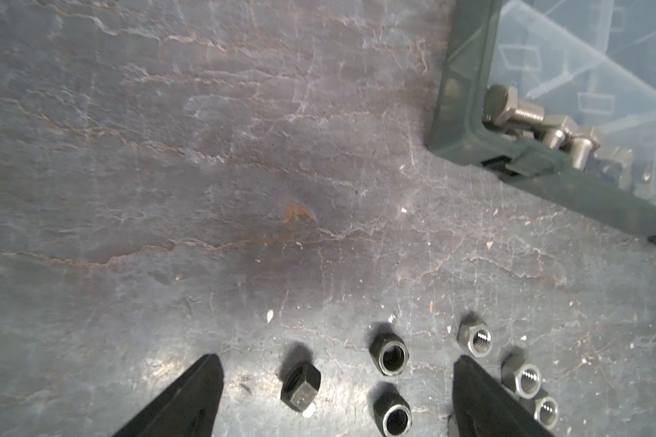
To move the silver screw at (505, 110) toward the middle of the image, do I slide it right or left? Left
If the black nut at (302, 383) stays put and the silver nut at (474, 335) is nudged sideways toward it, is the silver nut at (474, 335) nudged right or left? Left
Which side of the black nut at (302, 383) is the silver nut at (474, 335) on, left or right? Right
